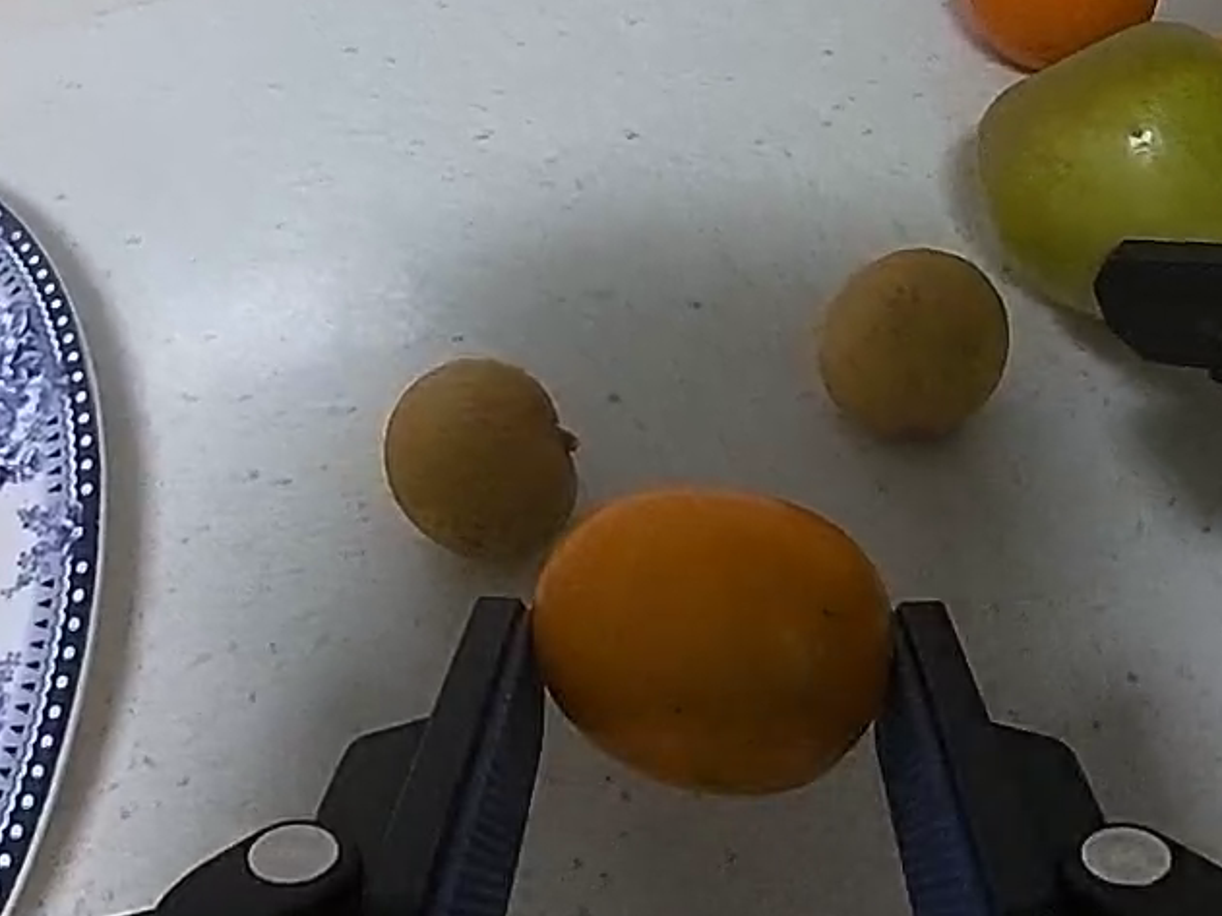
If a loop walks image rows from top to bottom, which of the green fruit at (1133, 140) or the orange at (715, 638) does it hit last? the orange
Which way, left or right, is the correct direction to pan the camera to centre the green fruit at (1133, 140)? right
If the photo is rotated 90 degrees clockwise, which ends up farther left: the orange at (715, 638) or the green fruit at (1133, 140)? the orange
To look directly at the green fruit at (1133, 140), should a person sharing the camera's viewpoint turn left or right? right
Suppose the green fruit at (1133, 140) and the orange at (715, 638) were aligned directly in front of the lens, one behind the other. Which would hide the other, the orange at (715, 638) or the green fruit at (1133, 140)? the orange
